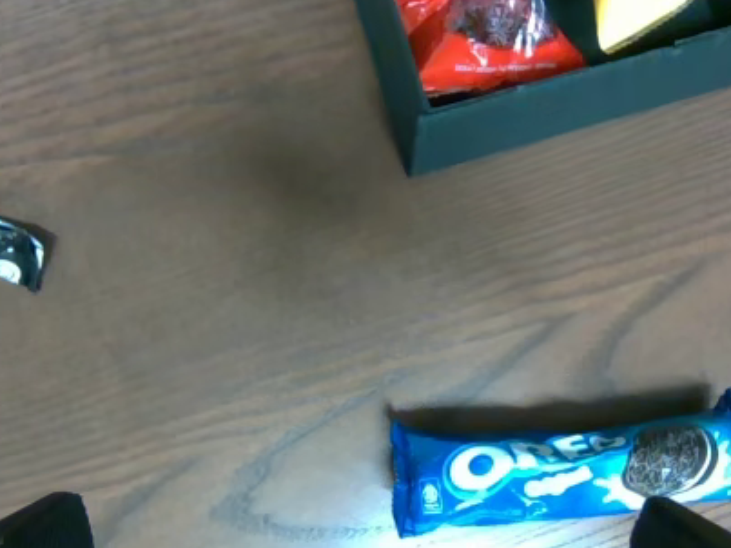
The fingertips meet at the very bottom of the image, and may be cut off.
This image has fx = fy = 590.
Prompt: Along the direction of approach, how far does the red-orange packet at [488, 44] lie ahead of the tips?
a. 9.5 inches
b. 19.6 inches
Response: a

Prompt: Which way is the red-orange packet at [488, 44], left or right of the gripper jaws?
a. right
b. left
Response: a

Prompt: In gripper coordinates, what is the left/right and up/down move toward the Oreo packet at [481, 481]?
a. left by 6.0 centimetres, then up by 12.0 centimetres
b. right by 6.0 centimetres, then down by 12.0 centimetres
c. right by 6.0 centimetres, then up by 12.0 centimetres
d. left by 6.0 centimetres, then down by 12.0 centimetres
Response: b

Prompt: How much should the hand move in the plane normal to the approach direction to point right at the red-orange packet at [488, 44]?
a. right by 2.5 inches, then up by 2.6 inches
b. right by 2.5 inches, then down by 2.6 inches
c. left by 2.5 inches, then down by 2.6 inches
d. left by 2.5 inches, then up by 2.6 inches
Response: a

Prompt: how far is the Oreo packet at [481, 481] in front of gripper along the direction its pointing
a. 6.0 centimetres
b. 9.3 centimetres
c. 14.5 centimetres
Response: c

